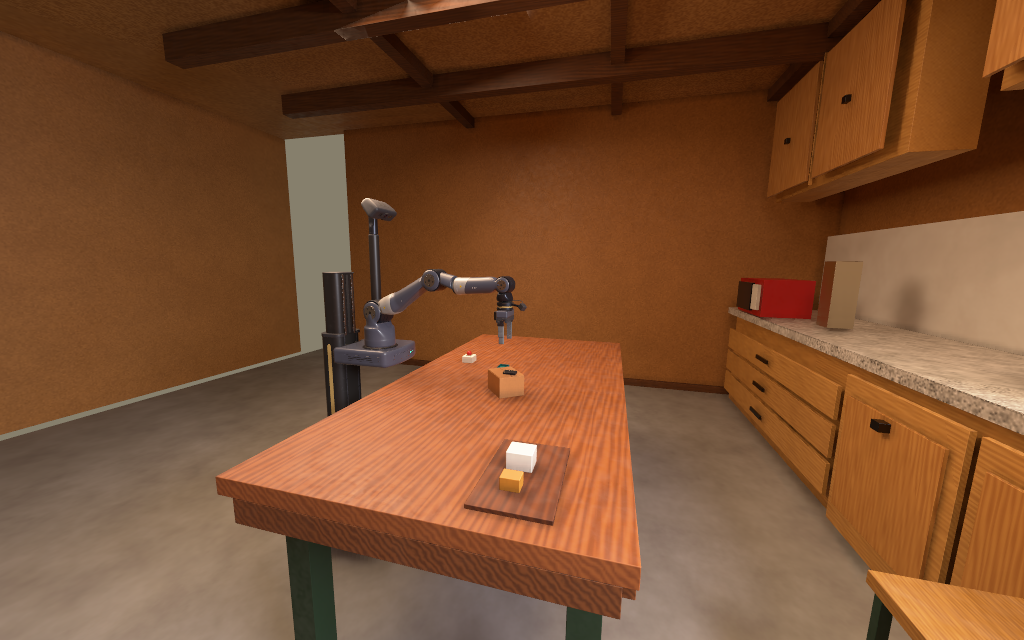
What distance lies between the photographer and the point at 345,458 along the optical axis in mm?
1018

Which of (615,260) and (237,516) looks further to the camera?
(615,260)

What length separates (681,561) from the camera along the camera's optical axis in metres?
1.655

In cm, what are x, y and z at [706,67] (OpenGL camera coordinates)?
(142.6, 185.2, -268.7)

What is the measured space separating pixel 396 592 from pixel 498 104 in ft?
13.362

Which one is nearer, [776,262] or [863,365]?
[863,365]

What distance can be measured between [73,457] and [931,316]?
5.582 meters

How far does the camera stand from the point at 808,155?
103.95 inches

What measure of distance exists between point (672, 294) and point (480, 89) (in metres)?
2.692

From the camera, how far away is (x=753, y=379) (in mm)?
2917

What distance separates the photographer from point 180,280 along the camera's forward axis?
3.858m

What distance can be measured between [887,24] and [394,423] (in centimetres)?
309.4

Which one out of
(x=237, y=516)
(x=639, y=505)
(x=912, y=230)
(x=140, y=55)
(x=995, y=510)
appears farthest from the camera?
(x=140, y=55)

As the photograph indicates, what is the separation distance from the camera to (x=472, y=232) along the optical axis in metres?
4.342

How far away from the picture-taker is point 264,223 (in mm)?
4749

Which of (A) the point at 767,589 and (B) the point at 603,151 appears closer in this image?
(A) the point at 767,589

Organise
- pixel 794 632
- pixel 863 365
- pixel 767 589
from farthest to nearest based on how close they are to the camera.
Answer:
pixel 863 365, pixel 767 589, pixel 794 632

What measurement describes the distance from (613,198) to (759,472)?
2.779 m

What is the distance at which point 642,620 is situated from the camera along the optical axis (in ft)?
4.522

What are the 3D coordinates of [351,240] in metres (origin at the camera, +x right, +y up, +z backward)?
(-2.098, 1.039, -4.790)

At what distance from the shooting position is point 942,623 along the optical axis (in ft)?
2.882

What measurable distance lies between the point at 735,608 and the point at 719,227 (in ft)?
10.691

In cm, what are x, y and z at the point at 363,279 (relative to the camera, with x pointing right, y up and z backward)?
(-195.6, 53.3, -482.7)
